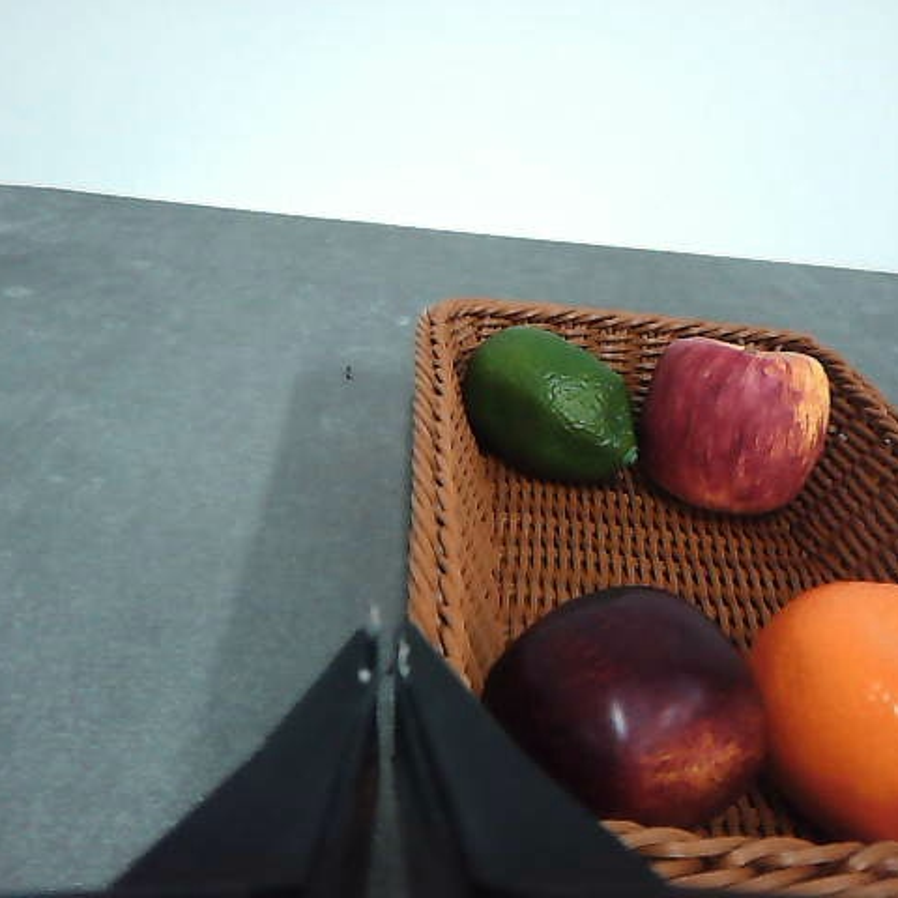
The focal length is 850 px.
[request] Planning a pinch grasp: is the green fruit narrower than the 4 centimetres finger gap? Return a boolean.
[reply] False
